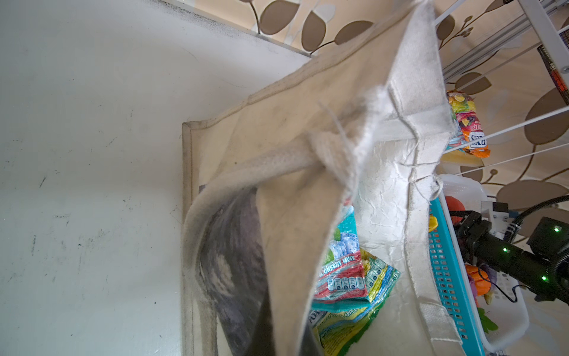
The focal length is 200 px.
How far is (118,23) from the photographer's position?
13.13 inches

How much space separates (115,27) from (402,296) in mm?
584

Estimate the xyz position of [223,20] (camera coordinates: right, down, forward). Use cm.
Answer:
(-14.0, -33.8, 45.3)

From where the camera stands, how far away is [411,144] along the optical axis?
0.200 meters

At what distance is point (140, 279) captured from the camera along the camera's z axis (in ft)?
0.831

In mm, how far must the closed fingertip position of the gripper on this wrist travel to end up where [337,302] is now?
173

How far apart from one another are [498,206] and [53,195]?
0.939 meters

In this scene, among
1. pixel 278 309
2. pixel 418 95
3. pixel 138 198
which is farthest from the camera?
pixel 138 198

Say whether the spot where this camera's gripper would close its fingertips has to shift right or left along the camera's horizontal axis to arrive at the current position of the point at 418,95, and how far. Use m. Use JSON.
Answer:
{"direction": "right", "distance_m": 0.093}

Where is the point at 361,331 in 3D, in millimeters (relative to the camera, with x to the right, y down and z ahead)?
(91, 169, 233)

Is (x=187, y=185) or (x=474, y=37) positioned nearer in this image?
(x=187, y=185)

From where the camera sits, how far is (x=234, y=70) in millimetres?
418

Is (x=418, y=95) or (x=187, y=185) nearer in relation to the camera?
(x=418, y=95)

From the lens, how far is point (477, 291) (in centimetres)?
50.2

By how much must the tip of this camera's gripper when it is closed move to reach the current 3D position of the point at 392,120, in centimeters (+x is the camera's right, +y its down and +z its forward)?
(8.8, -9.4, 6.5)

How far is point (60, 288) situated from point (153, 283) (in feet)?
0.289

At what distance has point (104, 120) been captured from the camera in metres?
0.284

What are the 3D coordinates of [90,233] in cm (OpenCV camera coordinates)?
(-23.9, 6.4, 24.4)

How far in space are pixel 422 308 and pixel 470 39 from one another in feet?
2.524

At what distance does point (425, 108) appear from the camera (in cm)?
14.6

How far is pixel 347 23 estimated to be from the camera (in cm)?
51.5

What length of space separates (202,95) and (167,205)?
0.649 ft

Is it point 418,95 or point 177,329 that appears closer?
point 418,95

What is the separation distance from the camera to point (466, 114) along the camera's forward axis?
1.445ft

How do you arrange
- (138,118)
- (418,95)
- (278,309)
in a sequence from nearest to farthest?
(278,309) < (418,95) < (138,118)

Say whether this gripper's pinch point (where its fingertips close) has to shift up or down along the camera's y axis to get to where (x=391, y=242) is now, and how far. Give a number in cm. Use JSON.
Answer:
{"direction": "down", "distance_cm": 3.4}

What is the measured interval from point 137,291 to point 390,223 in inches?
13.20
